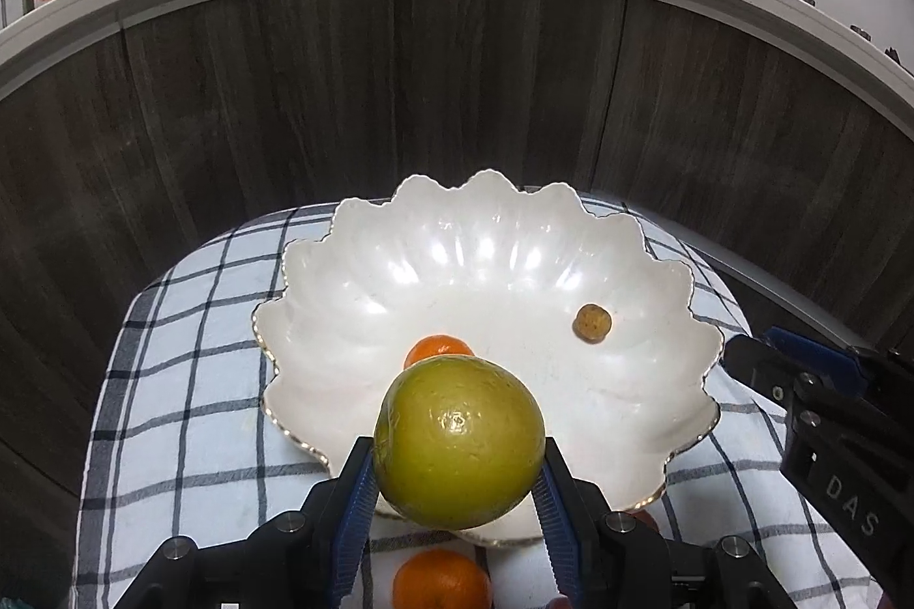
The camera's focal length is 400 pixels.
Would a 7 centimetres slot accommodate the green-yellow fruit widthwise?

Yes.

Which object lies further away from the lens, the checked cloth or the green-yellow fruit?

The checked cloth.

